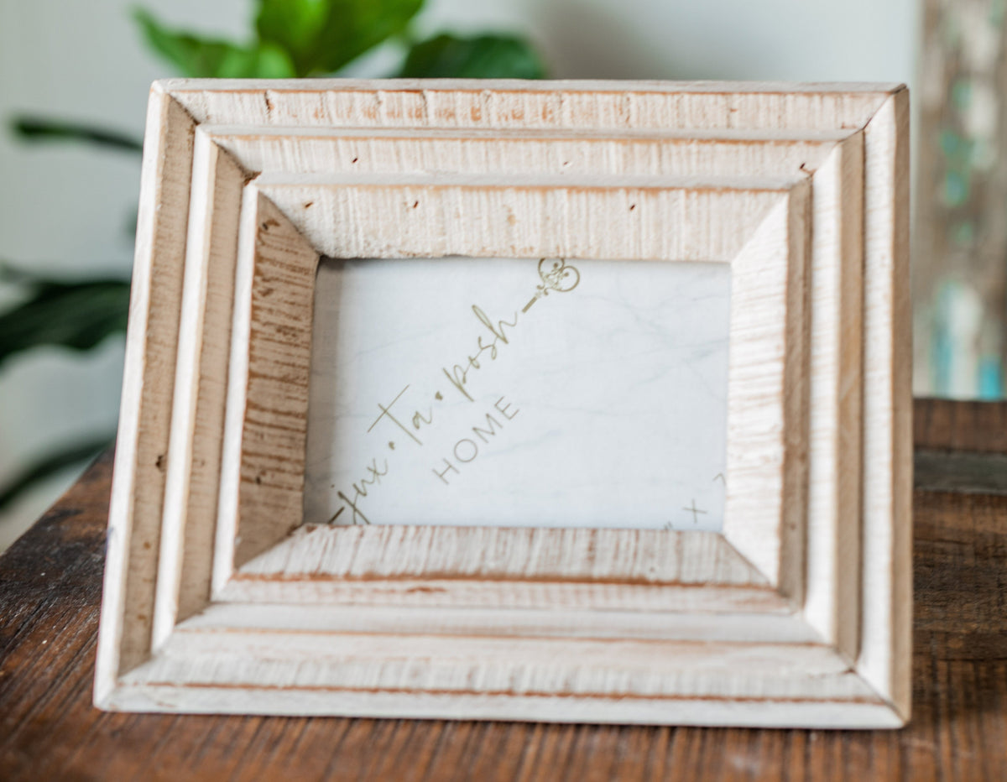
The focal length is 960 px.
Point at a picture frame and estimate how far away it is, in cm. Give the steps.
Pixel: (518, 586)
Edge pixels: (119, 430), (910, 393)
Apparent span = sqrt((910 - 119)^2 + (430 - 393)^2) = 792 px
Actual span: about 29.7 cm
Depth = focal length * actual span / apparent span = 960 * 29.7 / 792 = 36.0 cm
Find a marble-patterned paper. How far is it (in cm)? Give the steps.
Pixel: (519, 393)
Edge pixels: (310, 397), (724, 390)
Apparent span = sqrt((724 - 310)^2 + (397 - 390)^2) = 414 px
Actual span: about 16.5 cm
Depth = focal length * actual span / apparent span = 960 * 16.5 / 414 = 38.3 cm
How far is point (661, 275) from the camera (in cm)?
38.0
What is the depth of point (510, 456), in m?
0.378
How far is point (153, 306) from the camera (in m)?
0.366
